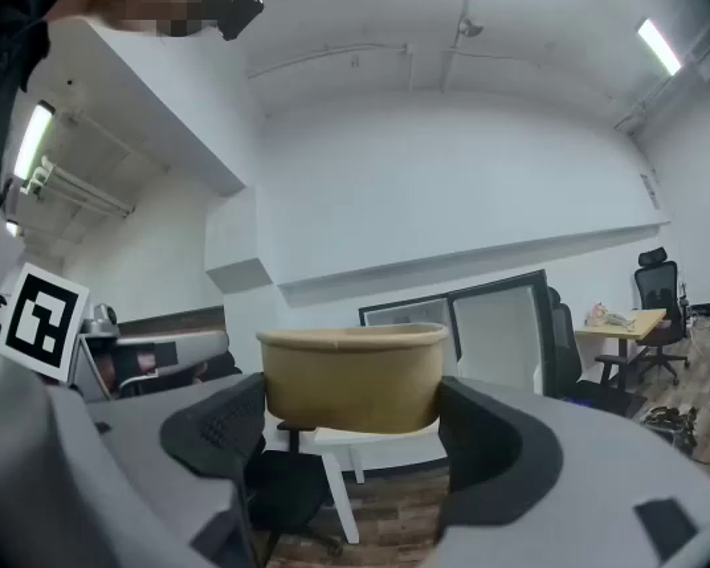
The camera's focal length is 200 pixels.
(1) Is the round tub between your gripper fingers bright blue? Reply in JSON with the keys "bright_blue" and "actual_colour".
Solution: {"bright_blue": false, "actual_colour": "tan"}
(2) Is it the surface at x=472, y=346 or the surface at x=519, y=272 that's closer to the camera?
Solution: the surface at x=472, y=346
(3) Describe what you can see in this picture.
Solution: A gripper holds a tan, round tub in a white-walled room with desks, dark office chairs and a wood-look floor.
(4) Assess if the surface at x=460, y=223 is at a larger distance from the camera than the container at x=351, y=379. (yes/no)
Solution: yes
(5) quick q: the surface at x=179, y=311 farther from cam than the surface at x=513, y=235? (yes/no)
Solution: yes
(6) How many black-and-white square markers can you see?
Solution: Just one
